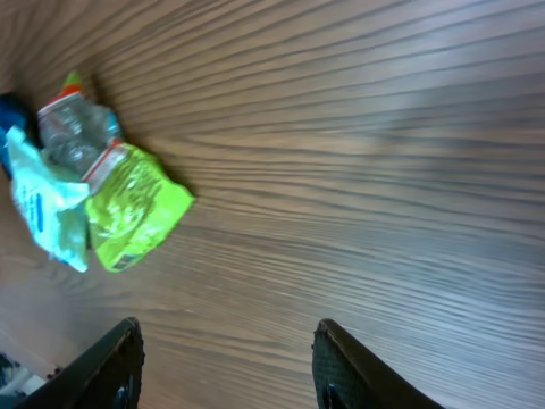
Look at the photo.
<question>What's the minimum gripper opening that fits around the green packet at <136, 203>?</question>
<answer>3 inches</answer>
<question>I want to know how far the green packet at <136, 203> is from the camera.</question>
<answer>11 inches</answer>
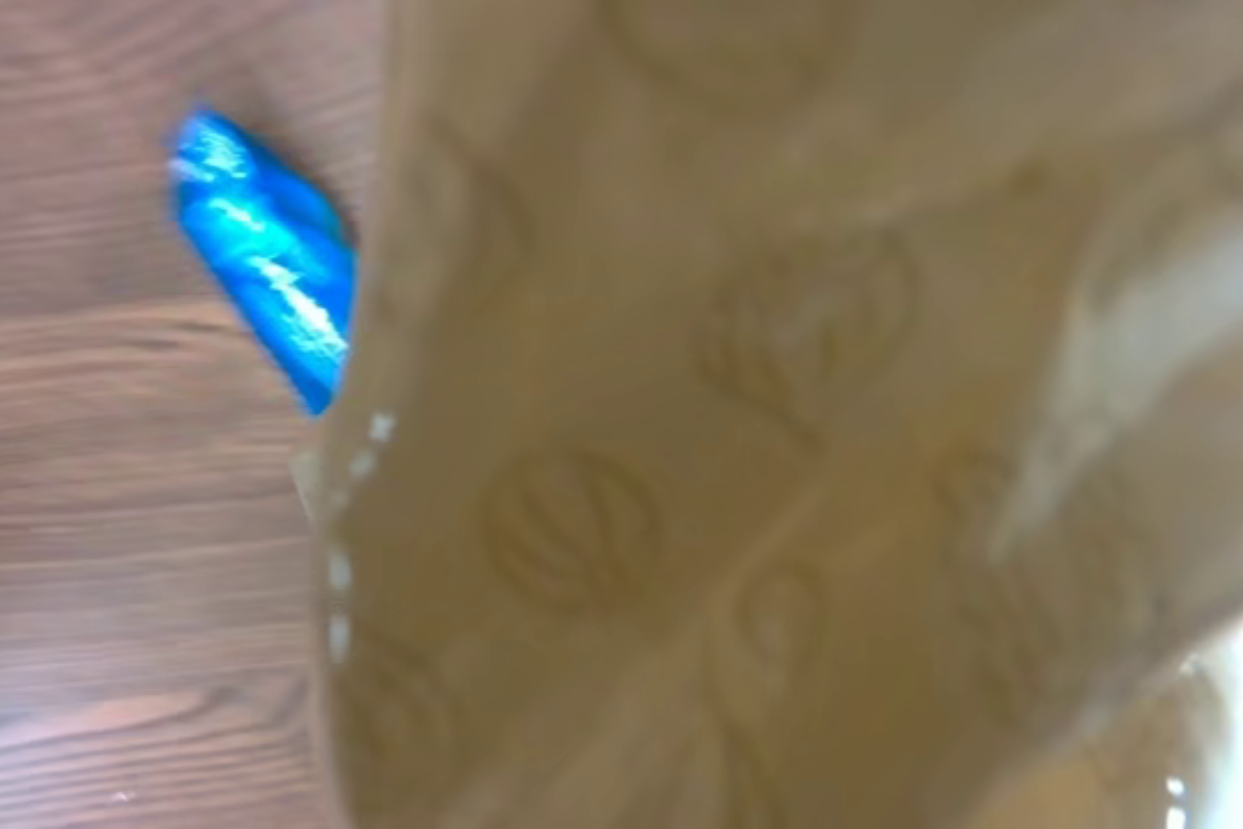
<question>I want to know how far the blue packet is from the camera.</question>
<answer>9 inches</answer>
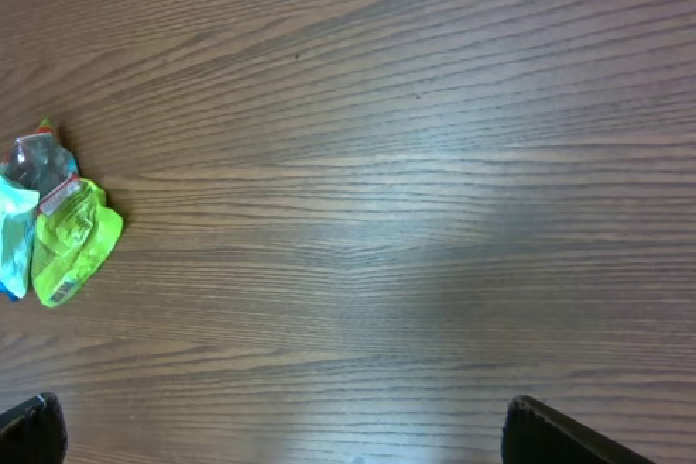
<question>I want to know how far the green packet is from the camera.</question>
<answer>17 inches</answer>
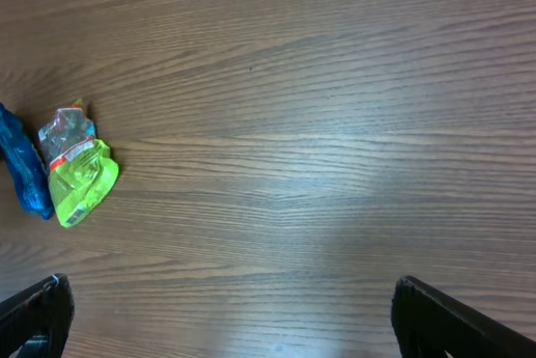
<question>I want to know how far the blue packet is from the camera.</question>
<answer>19 inches</answer>
